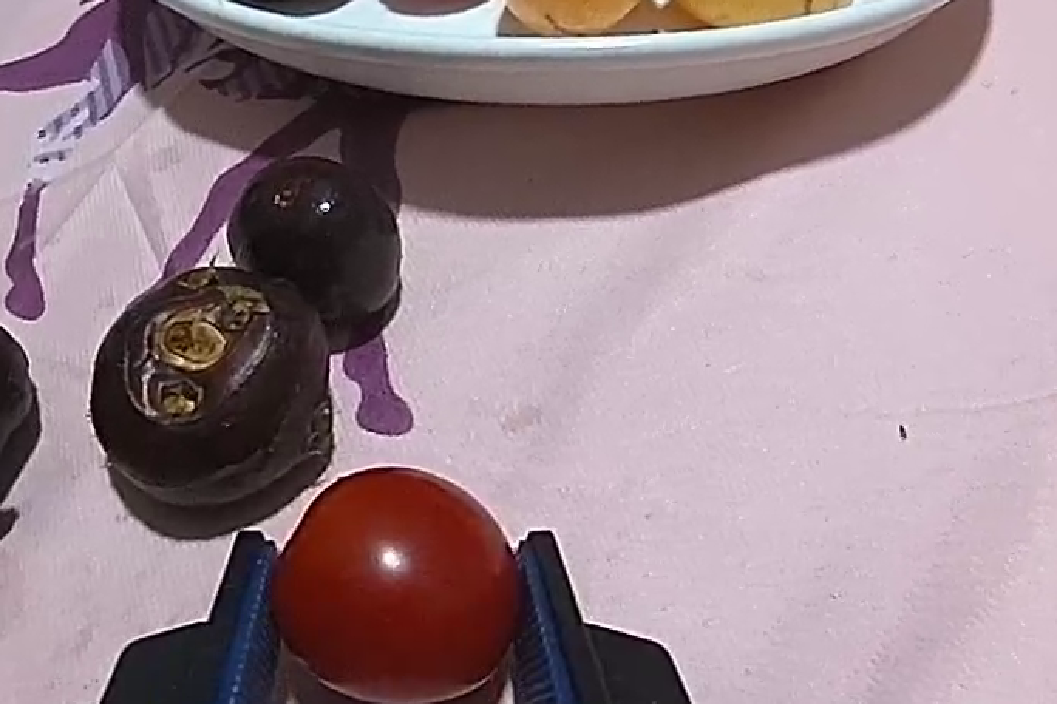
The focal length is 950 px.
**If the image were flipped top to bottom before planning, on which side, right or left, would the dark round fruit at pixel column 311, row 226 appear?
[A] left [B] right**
[A] left

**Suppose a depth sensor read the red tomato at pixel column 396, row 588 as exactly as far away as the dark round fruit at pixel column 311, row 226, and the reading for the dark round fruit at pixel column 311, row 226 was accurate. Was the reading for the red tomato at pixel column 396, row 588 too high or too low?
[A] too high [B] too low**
[A] too high

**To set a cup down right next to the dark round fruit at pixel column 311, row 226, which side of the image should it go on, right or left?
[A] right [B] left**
[B] left

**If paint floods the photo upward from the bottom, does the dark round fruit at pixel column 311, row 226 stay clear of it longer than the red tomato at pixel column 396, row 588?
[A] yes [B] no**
[A] yes

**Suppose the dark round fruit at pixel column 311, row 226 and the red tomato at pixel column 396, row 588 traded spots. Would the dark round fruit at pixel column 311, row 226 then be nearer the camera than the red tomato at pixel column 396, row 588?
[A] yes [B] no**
[A] yes

